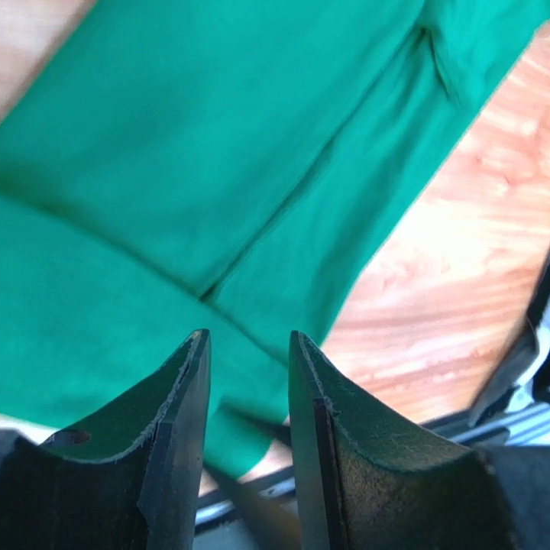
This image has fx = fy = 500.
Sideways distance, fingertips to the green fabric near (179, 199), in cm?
3.7cm to the left
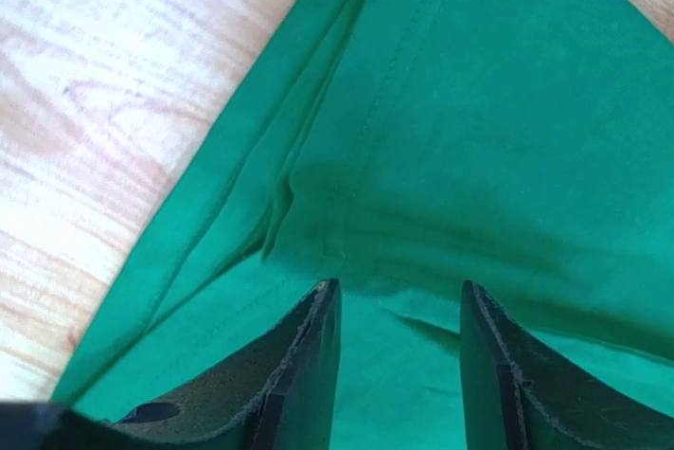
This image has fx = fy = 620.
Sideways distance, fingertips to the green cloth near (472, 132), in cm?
2.3cm to the right
